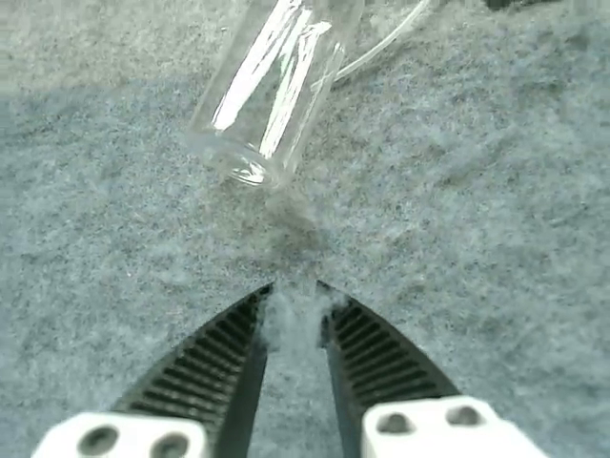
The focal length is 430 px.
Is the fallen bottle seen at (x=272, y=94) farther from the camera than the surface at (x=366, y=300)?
Yes
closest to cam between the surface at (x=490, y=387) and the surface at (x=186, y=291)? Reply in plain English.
Between the surface at (x=490, y=387) and the surface at (x=186, y=291), the one more in the foreground is the surface at (x=490, y=387).
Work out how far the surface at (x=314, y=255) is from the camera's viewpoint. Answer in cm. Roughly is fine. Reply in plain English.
Seen from the camera, the surface at (x=314, y=255) lies at a depth of 16 cm.
